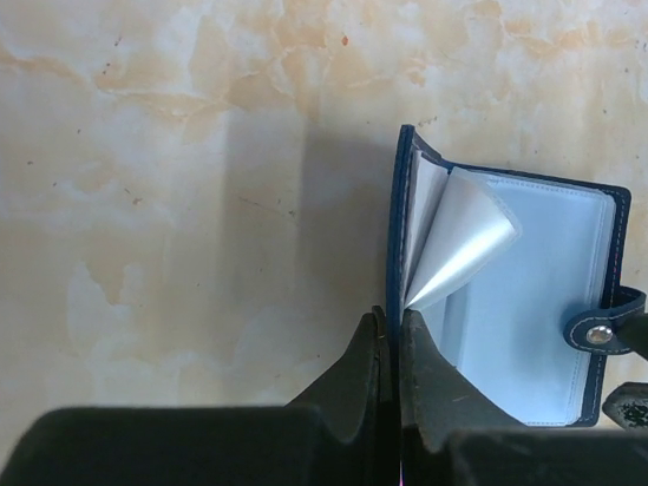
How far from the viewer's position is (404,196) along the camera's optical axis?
0.422ft

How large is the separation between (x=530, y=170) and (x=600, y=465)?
199 millimetres

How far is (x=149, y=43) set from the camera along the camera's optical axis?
143 millimetres

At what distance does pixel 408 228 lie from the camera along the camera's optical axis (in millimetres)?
132

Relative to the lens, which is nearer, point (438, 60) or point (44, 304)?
point (44, 304)

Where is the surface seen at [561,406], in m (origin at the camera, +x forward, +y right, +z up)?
(0.196, 0.097, -0.067)

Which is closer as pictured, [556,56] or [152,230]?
[152,230]

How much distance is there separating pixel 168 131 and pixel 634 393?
0.157 meters

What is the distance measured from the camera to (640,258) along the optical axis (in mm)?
252

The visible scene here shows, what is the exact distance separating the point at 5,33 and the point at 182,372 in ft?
0.314

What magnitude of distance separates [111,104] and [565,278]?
0.166m

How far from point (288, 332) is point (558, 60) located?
0.532 ft

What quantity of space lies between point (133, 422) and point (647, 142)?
28.3 cm

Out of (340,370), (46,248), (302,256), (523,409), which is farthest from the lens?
(523,409)

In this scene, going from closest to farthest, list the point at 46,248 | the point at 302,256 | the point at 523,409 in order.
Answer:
the point at 46,248 → the point at 302,256 → the point at 523,409

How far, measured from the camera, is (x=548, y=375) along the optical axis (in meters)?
0.193

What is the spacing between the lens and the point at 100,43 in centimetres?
13.8

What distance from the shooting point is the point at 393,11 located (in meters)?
0.173

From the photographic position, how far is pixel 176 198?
15.0cm

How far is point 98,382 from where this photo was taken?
146 millimetres

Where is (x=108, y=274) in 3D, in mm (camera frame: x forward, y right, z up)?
(144, -57, -8)

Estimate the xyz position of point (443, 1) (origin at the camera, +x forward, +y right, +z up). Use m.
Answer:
(0.182, 0.043, 0.087)

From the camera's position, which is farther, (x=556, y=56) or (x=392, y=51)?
(x=556, y=56)
